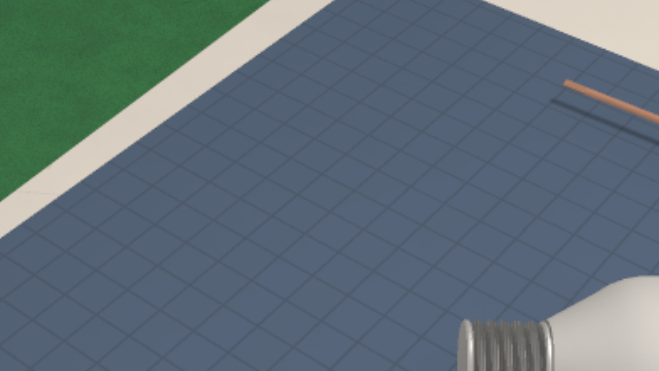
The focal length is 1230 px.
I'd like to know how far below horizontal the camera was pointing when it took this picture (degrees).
Approx. 41°
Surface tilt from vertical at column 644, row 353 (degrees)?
Approx. 51°
